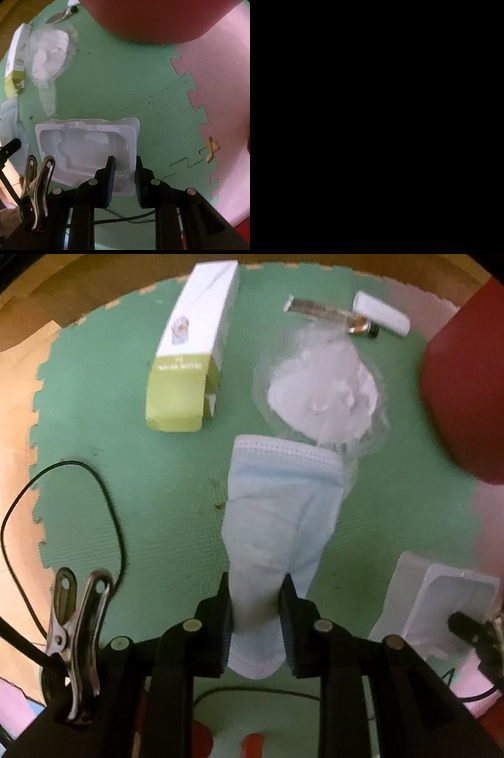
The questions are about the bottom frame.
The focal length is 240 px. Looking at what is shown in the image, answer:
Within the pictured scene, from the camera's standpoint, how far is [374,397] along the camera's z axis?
196 mm

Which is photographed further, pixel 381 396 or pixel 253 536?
pixel 381 396

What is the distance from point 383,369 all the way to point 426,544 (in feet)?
0.64

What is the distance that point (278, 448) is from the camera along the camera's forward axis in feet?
0.39

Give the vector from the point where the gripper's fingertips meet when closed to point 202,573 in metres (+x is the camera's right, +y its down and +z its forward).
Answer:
(-0.044, 0.018, 0.073)

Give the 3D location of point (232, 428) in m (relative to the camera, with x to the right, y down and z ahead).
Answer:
(-0.017, -0.069, 0.202)

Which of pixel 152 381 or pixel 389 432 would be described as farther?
pixel 389 432

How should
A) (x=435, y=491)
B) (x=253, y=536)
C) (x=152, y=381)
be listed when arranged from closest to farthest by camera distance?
(x=253, y=536) < (x=152, y=381) < (x=435, y=491)

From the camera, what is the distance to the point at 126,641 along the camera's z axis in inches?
2.54

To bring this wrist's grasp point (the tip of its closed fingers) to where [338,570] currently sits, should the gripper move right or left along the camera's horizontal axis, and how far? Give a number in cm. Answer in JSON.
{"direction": "right", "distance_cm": 7.8}

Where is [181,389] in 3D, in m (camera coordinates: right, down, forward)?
(-0.055, -0.092, 0.166)

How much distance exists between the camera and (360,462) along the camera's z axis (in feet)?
0.65

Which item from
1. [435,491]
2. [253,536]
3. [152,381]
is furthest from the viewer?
[435,491]

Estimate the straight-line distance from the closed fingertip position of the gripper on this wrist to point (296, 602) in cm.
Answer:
4.0

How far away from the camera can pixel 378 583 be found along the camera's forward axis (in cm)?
19.7

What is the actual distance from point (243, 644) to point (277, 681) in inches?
5.48

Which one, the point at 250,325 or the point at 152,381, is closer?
the point at 152,381

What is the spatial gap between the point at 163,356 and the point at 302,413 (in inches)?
5.03

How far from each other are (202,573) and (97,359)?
0.29 meters

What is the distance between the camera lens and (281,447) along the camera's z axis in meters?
0.12

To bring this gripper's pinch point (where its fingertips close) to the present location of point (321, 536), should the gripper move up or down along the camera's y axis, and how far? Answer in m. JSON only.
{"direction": "up", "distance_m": 0.025}

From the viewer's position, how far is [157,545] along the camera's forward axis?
7.97 inches

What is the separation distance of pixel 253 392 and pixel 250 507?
5.30 inches

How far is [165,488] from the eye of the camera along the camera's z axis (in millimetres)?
202

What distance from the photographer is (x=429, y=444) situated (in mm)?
198

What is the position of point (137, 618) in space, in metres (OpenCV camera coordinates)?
(-0.117, 0.113, 0.203)

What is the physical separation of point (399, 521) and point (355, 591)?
7.9cm
